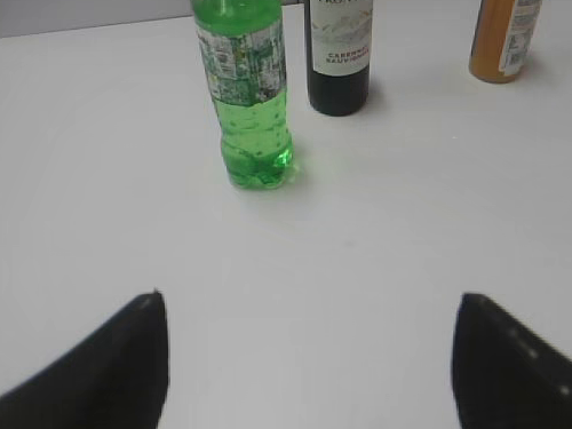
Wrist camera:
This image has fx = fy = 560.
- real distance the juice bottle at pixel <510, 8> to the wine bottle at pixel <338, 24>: 17.9 cm
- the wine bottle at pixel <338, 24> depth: 46.7 cm
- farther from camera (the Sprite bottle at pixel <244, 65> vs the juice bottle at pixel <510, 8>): the juice bottle
